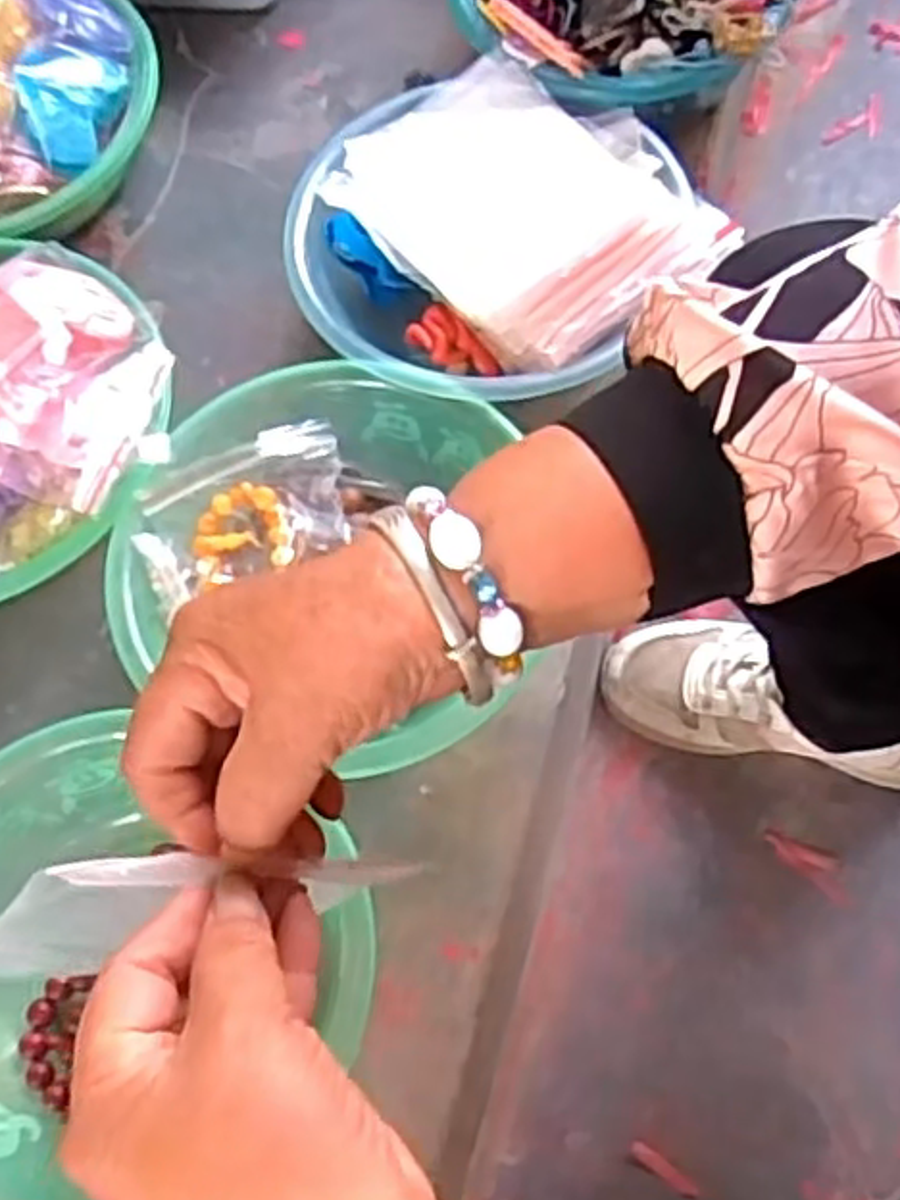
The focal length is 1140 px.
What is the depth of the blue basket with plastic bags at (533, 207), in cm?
68.9
